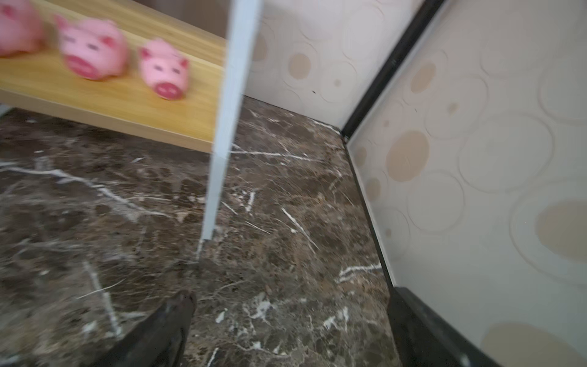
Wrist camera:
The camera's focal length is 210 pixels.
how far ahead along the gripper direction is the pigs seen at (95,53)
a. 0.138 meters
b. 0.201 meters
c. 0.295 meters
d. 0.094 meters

d

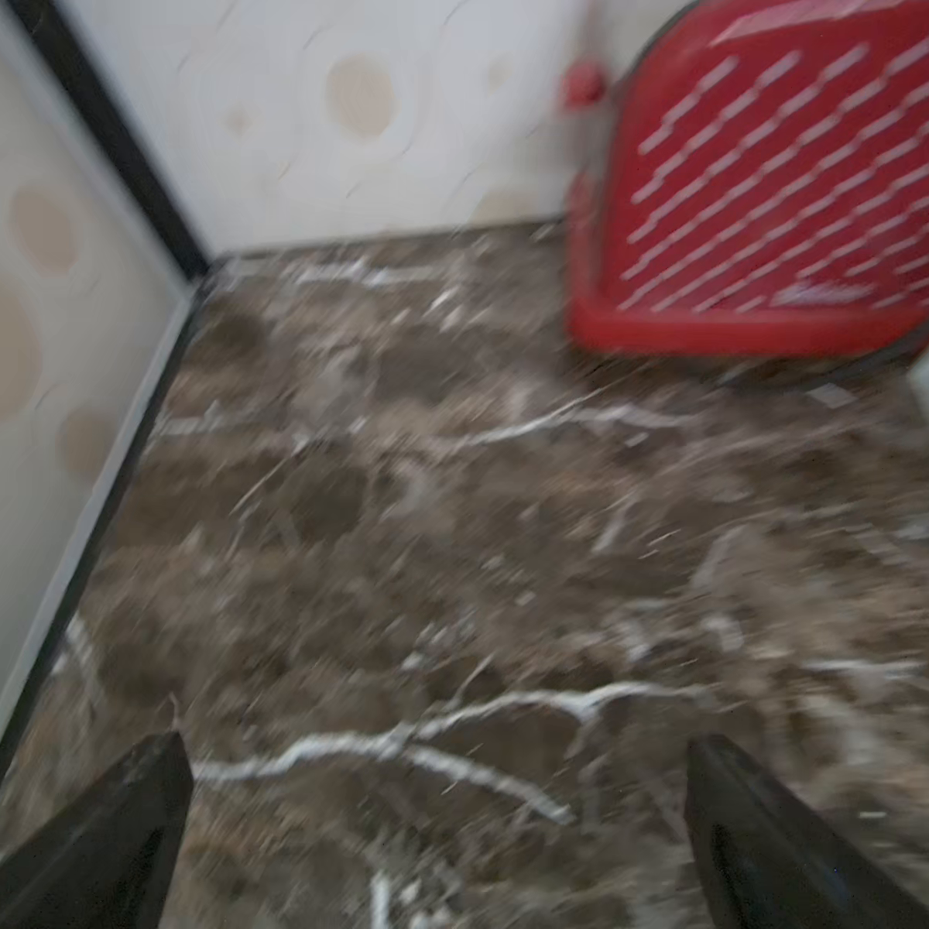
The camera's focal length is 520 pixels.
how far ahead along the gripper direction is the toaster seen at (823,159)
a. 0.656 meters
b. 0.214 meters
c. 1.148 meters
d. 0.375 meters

b

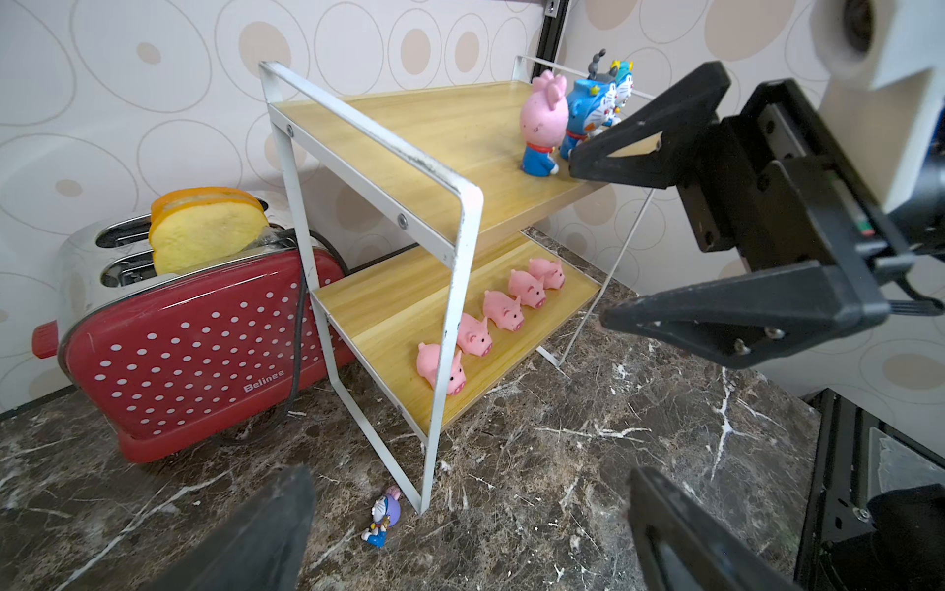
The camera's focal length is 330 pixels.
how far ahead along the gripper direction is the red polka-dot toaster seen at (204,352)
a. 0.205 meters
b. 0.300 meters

a

